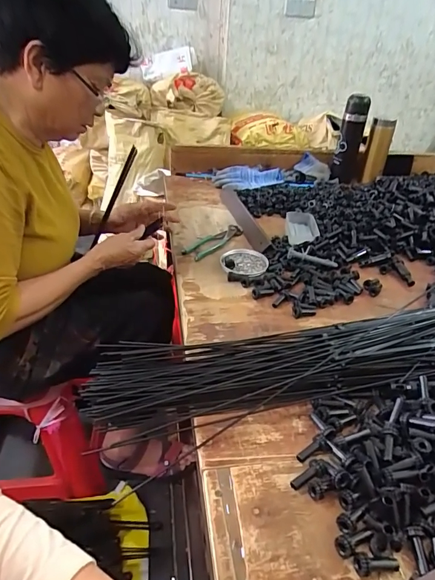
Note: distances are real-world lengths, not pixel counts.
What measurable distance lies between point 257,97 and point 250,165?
1.549 meters

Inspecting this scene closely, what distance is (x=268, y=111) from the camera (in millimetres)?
2543

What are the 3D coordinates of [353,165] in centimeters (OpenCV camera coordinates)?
(38.2, -34.9, 112.3)

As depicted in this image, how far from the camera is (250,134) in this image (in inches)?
81.96

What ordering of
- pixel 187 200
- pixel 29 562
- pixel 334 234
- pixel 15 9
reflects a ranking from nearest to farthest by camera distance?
pixel 29 562, pixel 15 9, pixel 334 234, pixel 187 200

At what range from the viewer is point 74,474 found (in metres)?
1.026

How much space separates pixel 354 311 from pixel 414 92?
236.0 cm

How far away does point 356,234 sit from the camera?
2.716 feet

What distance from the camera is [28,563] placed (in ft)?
1.039

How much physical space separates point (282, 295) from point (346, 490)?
0.338m

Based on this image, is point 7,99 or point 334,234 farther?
point 334,234

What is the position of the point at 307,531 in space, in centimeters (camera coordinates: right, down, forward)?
(8.6, 23.2, 38.4)

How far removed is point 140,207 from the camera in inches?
33.22

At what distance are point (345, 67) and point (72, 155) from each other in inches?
67.07

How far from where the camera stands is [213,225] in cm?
89.6

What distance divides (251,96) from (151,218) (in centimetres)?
193.6

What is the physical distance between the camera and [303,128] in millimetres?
2061

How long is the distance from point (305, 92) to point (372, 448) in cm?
239.0

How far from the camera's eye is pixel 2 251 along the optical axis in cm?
60.0

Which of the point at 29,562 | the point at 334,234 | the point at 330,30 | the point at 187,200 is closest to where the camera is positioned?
the point at 29,562

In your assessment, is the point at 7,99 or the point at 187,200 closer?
the point at 7,99

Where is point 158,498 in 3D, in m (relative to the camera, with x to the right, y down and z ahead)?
(-0.162, 0.572, 1.097)

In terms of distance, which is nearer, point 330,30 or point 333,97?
point 330,30
